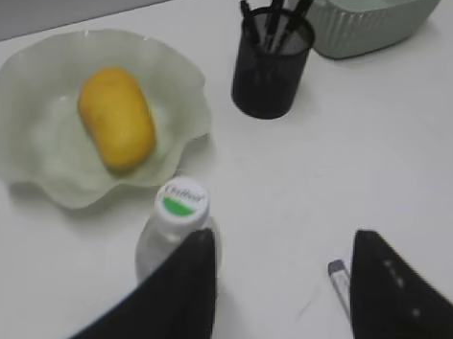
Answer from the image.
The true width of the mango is 61 millimetres.
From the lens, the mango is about 456 millimetres away.
